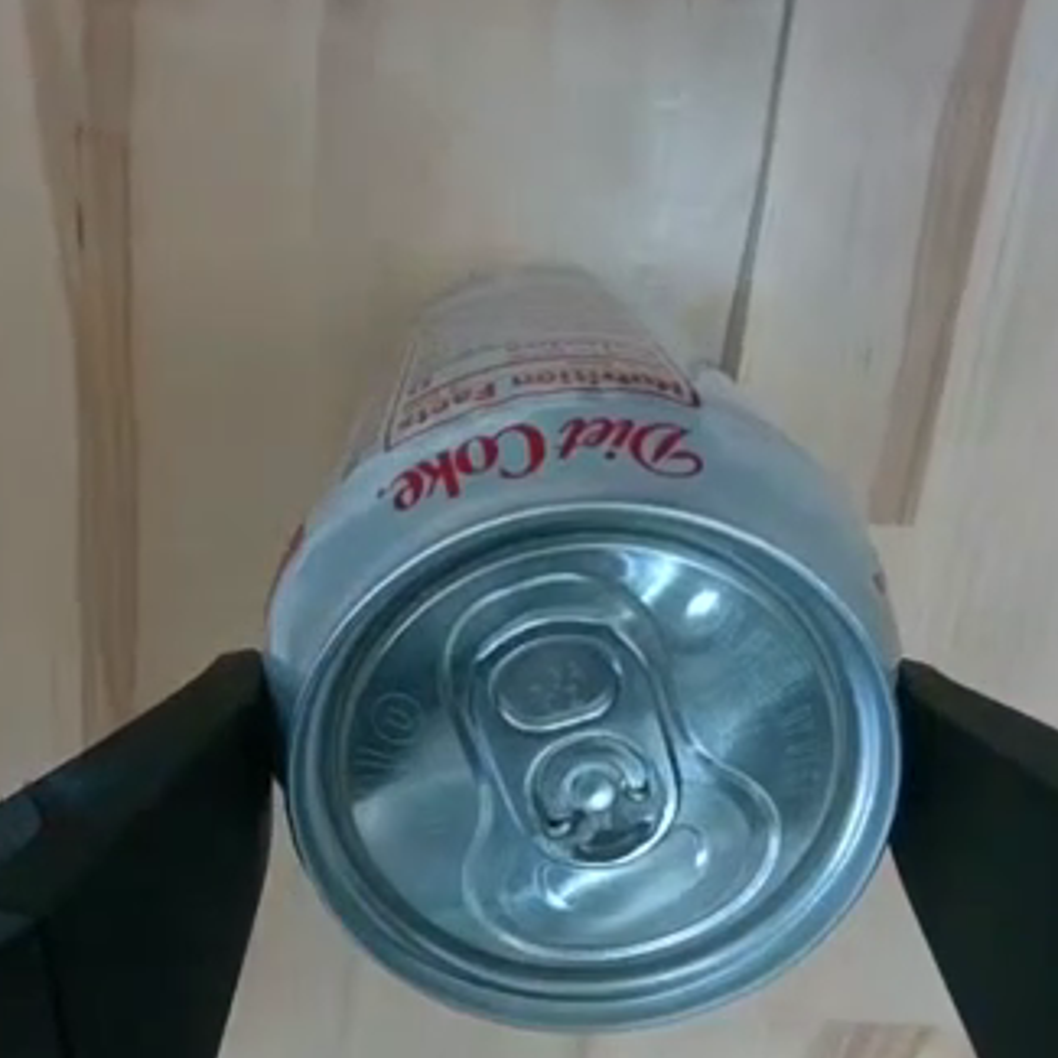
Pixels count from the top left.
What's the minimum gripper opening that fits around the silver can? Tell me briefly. 5.9cm or so.
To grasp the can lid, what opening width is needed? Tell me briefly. Around 5.3cm, I'd say.
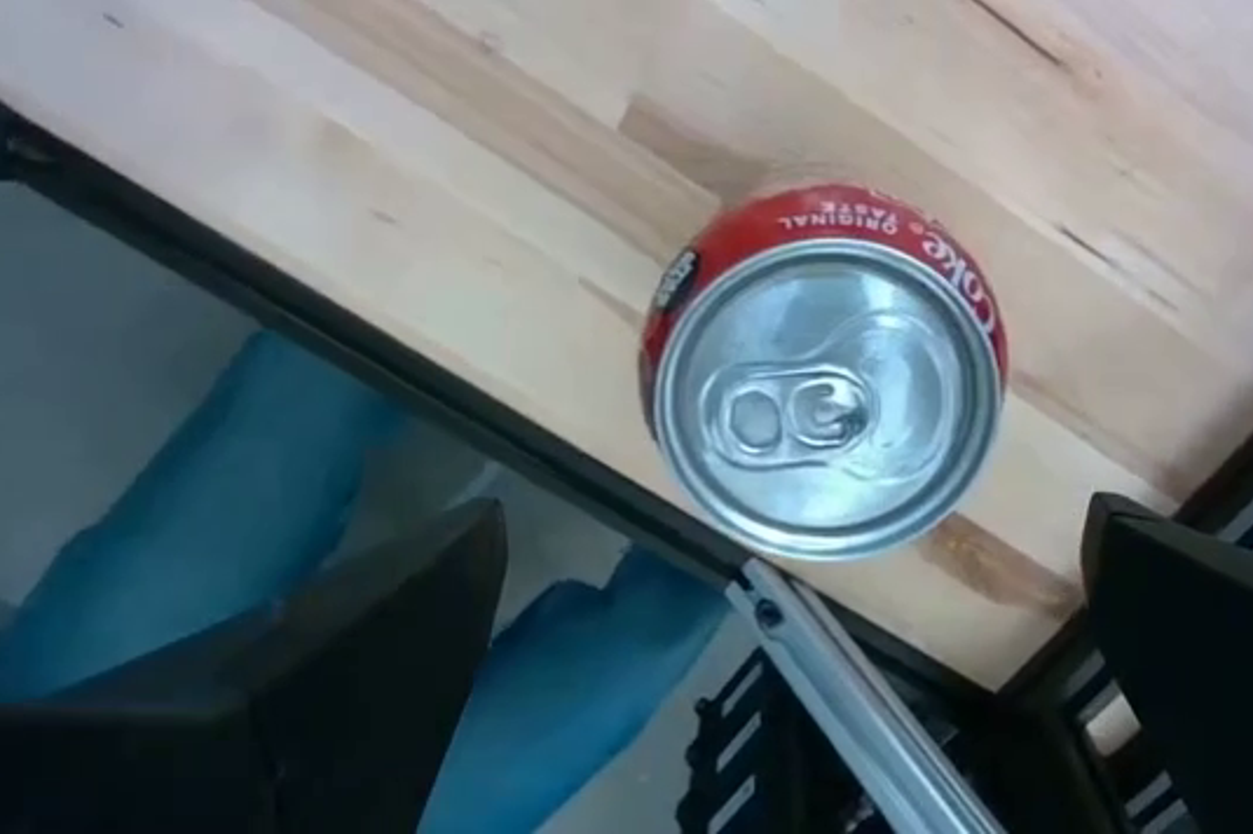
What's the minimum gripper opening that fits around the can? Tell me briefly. 6.0cm or so.
